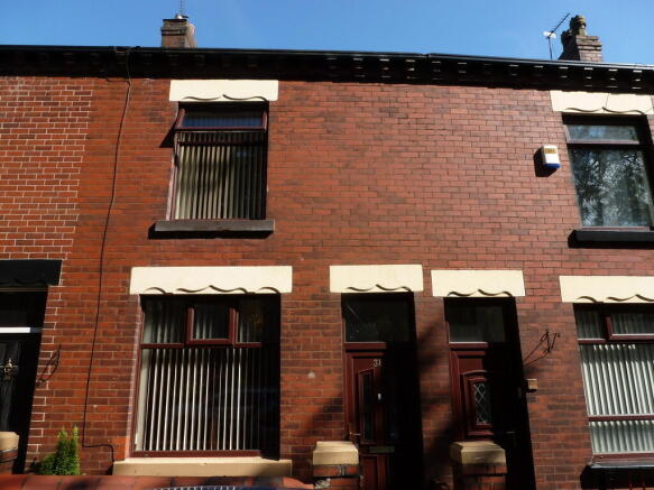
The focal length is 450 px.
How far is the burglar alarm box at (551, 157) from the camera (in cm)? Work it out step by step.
Edge pixels: (550, 144), (550, 168)
Actual size ≈ 32.2 cm
Apparent size = 168 − 144 = 24 px
Distance from the camera = focal length × actual size / apparent size = 450 × 32.2 / 24 = 603.8 cm
